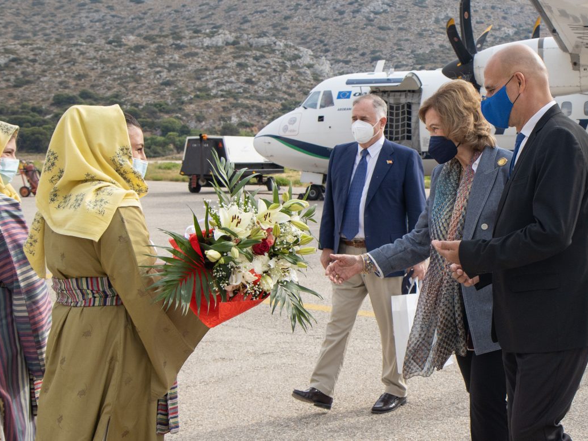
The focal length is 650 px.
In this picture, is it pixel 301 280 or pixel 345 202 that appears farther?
pixel 301 280

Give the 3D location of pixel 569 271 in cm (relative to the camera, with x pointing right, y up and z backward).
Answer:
(97, -18, -228)

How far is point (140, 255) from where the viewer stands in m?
2.38

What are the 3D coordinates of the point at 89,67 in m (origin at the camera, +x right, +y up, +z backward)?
(-24.22, 18.13, -76.53)

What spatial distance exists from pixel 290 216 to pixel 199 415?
202 centimetres

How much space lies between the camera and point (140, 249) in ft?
7.85

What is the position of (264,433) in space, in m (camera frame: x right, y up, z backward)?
(-0.17, -1.25, -3.80)

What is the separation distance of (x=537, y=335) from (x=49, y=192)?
191 cm

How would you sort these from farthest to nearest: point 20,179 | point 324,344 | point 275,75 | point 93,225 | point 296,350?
point 275,75 → point 20,179 → point 296,350 → point 324,344 → point 93,225

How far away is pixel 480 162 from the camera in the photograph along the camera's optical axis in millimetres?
3114

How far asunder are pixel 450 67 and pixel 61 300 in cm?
1478

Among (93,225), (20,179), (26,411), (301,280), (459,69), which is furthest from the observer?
(20,179)

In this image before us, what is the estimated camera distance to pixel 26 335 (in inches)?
115

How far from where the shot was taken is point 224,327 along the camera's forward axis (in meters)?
6.18

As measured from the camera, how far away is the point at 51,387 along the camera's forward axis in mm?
2444

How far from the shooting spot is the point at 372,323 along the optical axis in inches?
245

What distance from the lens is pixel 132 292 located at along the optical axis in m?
2.39

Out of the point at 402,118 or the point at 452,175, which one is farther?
the point at 402,118

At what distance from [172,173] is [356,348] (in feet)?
108

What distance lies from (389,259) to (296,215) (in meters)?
0.97

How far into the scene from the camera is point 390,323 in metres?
4.27

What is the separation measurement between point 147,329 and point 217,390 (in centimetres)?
221
